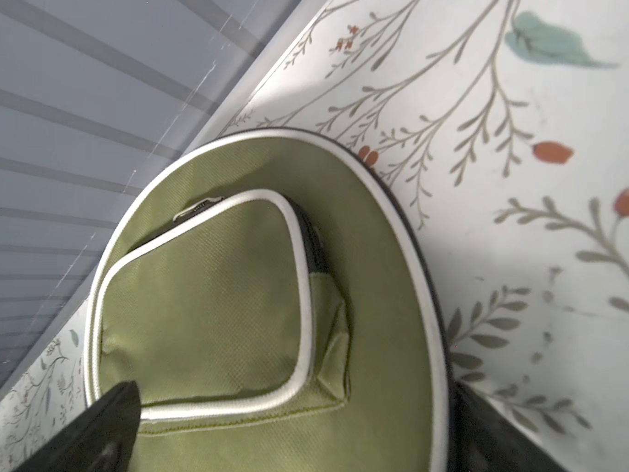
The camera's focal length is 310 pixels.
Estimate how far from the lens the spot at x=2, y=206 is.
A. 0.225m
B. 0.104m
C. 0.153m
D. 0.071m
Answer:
A.
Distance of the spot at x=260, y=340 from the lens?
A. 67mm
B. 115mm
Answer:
B.
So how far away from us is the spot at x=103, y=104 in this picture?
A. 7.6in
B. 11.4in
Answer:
A.
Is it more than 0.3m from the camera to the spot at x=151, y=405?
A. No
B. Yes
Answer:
A.
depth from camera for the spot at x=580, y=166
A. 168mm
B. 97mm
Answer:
B.
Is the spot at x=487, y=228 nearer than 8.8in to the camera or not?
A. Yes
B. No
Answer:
A.
